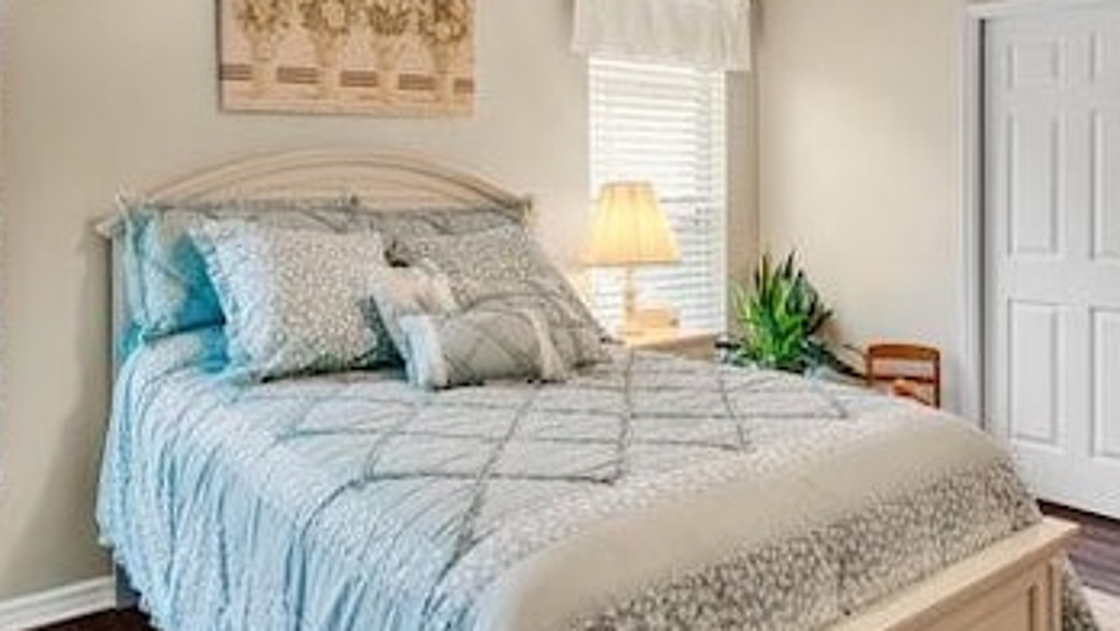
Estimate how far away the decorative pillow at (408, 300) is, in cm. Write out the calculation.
Edge pixels: (387, 337), (448, 277)
Physical size ~ 24.1 cm
Size in pixels = sqrt((448 - 387)**2 + (337 - 277)**2) = 86 px
Focal length ~ 950 px
Distance from the camera = focal length * physical size / size in pixels = 950 * 24.1 / 86 = 266.2 cm
